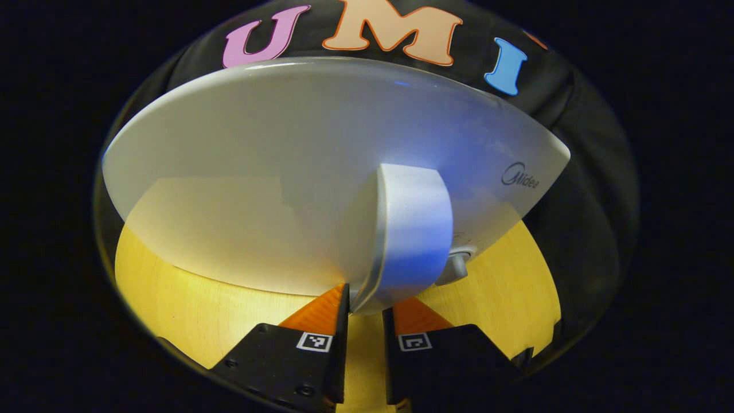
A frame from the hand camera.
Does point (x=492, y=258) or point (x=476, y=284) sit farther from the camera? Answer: point (x=492, y=258)
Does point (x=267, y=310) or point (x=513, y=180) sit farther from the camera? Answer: point (x=267, y=310)
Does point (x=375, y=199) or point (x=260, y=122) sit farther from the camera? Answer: point (x=375, y=199)
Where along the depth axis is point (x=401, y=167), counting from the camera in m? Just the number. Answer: 0.057
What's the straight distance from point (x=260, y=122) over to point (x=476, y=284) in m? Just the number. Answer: 0.324
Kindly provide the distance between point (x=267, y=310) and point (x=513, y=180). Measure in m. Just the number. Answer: 0.260
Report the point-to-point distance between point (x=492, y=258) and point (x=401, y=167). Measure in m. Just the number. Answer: 0.322
